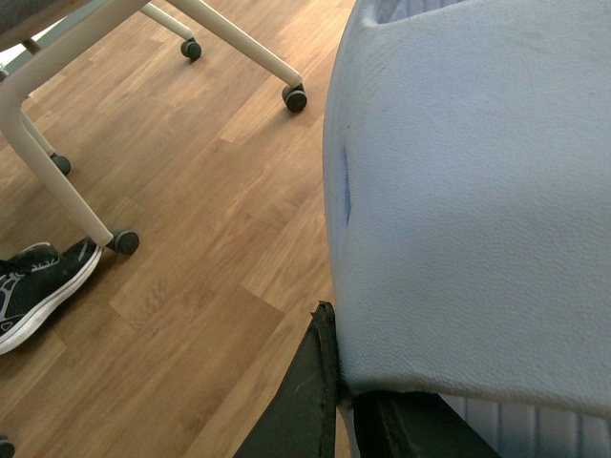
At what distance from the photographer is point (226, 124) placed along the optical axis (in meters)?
0.868

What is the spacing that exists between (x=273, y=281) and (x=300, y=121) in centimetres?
36.2

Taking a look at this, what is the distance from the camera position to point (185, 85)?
3.320ft

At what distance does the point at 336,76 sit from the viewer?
0.104 m

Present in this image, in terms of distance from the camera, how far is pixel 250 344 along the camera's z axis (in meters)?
0.574

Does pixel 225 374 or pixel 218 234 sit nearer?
pixel 225 374

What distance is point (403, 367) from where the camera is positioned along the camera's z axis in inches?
2.52

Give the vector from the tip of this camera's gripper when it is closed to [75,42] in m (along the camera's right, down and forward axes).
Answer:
(-0.295, -0.262, 0.370)

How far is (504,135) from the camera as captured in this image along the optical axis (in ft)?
0.209

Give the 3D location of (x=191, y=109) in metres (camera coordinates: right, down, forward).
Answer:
(-0.282, -0.312, 0.944)

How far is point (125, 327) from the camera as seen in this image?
0.656 m

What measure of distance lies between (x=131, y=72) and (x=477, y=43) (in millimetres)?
1281

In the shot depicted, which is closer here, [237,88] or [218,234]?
[218,234]

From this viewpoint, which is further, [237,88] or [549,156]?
[237,88]

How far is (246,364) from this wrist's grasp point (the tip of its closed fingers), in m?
0.498

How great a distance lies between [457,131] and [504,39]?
0.84 inches

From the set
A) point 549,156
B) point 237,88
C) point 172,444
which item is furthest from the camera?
point 237,88

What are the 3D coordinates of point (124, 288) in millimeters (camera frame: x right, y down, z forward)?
(-334, 100, 703)

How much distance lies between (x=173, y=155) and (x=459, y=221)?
2.904ft

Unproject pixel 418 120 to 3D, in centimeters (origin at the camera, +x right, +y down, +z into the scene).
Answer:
(2.1, -2.1, 7.2)

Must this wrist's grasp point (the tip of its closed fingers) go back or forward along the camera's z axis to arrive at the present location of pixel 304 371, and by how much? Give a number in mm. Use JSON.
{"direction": "back", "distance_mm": 33}

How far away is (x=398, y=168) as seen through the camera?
7.1 cm

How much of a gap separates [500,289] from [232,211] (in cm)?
68.8

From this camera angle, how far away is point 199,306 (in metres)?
0.637

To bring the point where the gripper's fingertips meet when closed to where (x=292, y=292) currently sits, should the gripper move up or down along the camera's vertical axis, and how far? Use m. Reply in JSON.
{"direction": "down", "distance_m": 0.069}

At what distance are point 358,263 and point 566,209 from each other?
1.39 inches

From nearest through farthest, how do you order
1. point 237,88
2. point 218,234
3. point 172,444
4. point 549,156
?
point 549,156, point 172,444, point 218,234, point 237,88
